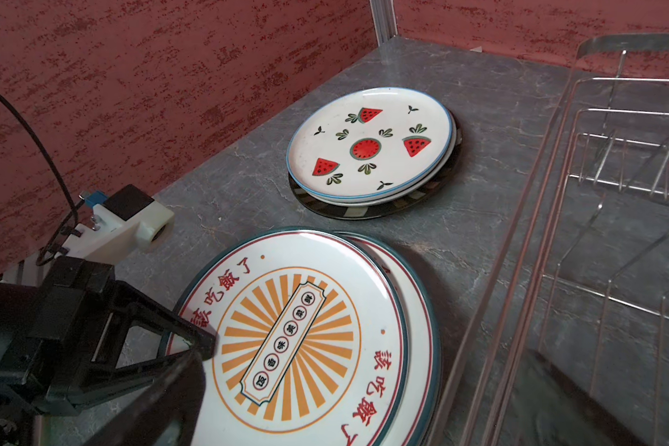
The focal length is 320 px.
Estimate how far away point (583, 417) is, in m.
0.068
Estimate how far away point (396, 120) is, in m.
0.426
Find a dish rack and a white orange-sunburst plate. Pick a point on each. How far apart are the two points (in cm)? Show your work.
Dish rack: at (655, 278), depth ≈ 24.5 cm
White orange-sunburst plate: at (302, 424), depth ≈ 22.1 cm
Offset across the image ≈ 28.2 cm
Depth offset = 24.5 - 22.1 = 2.4 cm
Distance = √(offset across the image² + depth offset²) = √(28.2² + 2.4²) = 28.3 cm
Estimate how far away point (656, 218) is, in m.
0.275
